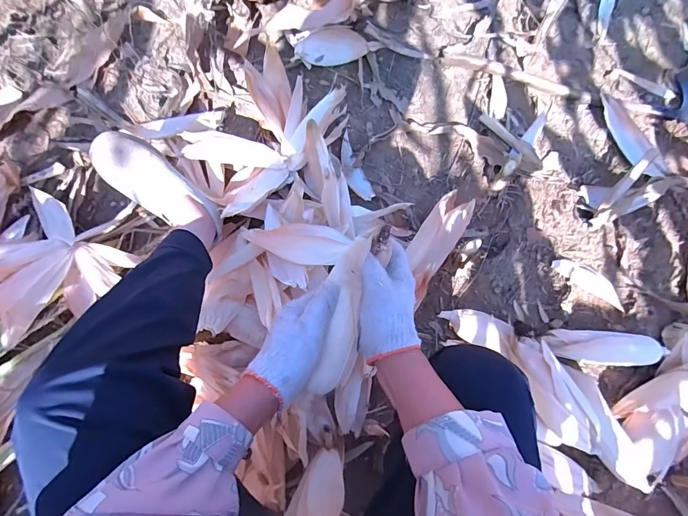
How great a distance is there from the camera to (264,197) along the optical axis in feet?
2.425

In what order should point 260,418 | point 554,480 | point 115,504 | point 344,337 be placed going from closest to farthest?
point 115,504
point 260,418
point 344,337
point 554,480

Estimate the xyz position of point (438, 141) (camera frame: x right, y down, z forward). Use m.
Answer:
(0.216, -0.265, 0.847)

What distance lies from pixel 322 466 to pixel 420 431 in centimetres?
34.2

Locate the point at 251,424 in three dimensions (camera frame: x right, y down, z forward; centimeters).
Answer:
(-8.7, 15.7, 35.1)

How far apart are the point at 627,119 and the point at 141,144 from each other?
988 millimetres

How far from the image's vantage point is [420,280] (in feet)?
2.323

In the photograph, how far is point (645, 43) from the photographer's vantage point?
3.122ft

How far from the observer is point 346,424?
25.56 inches

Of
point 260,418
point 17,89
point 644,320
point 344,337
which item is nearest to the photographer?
point 260,418

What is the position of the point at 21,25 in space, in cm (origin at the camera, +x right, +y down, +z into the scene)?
(-74.8, -53.9, 86.3)

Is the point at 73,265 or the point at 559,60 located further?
the point at 559,60

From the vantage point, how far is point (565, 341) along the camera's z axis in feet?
2.258

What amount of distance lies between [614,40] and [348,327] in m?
1.077

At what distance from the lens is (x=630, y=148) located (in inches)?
32.38

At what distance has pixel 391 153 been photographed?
850mm

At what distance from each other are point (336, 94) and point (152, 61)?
1.684ft

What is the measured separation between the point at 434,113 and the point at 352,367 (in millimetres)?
609

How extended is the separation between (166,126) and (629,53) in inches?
44.50

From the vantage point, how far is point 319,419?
0.668 m

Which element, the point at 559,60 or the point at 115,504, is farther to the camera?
the point at 559,60

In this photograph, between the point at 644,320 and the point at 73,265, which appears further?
the point at 644,320

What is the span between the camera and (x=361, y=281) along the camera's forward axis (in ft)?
1.238
